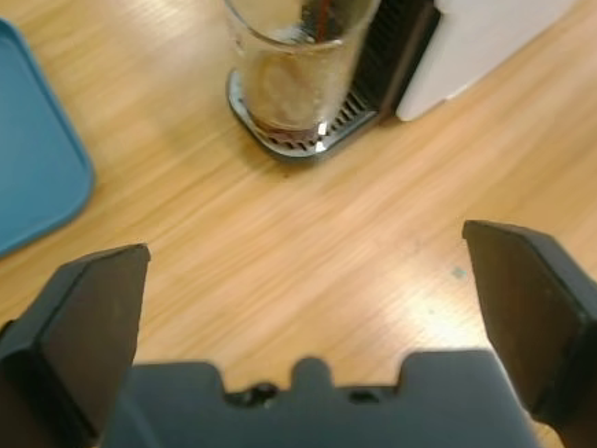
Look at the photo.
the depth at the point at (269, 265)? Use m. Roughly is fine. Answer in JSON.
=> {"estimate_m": 0.26}
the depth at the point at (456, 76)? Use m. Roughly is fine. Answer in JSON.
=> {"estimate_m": 0.28}
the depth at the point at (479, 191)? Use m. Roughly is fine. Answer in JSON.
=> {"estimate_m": 0.29}
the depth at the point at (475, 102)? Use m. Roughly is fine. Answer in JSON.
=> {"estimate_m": 0.32}
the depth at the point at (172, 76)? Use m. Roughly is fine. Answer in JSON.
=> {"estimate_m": 0.30}
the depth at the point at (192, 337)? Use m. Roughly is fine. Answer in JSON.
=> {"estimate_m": 0.25}
